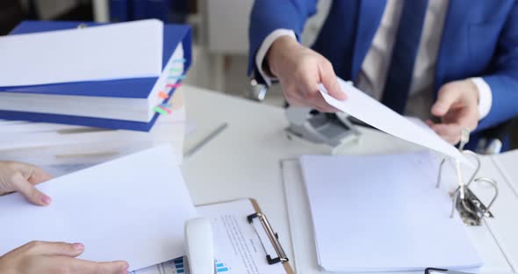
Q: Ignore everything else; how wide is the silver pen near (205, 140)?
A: Approximately 0.4 inches.
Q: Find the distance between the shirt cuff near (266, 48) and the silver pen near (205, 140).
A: Approximately 7.2 inches.
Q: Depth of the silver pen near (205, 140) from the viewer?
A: Approximately 46.5 inches.
